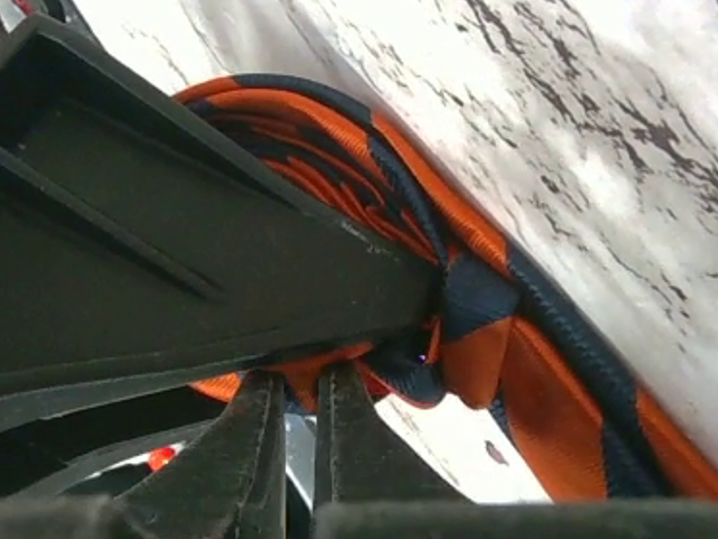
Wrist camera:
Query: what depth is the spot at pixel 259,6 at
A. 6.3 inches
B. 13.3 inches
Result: A. 6.3 inches
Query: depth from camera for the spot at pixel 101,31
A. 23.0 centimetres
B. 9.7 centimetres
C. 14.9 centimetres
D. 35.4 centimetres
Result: D. 35.4 centimetres
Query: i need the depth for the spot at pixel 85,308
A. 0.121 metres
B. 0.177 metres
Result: A. 0.121 metres
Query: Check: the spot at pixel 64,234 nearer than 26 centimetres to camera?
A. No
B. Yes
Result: B. Yes
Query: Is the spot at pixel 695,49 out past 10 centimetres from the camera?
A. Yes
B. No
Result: B. No
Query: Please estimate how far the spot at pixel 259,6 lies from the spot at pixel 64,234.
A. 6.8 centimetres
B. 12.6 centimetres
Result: A. 6.8 centimetres
